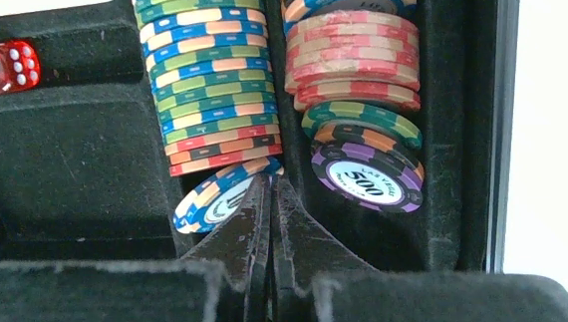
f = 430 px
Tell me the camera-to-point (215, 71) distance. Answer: 12.1 cm.
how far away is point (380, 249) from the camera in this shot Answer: 17.3 cm.
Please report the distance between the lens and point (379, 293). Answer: 3.3 cm.
